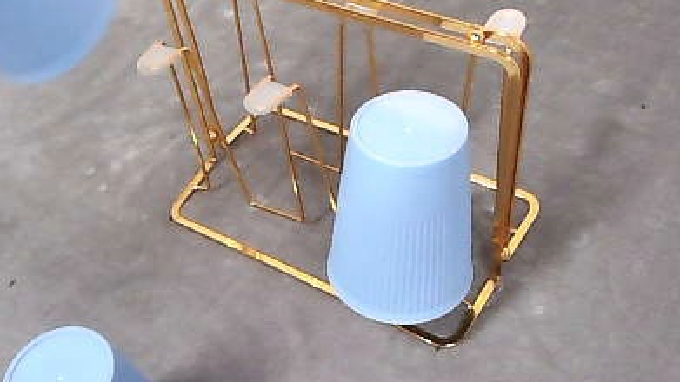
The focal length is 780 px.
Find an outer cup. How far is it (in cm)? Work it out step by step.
Pixel: (400, 252)
Edge pixels: (400, 92), (400, 323)
Size in the image = 323 - 92 = 231 px
Real size ≈ 12.2 cm
Distance from the camera = focal length × real size / size in the image = 780 × 12.2 / 231 = 41.2 cm
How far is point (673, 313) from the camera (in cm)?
44.9
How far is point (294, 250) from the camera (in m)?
0.532
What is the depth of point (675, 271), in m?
0.465
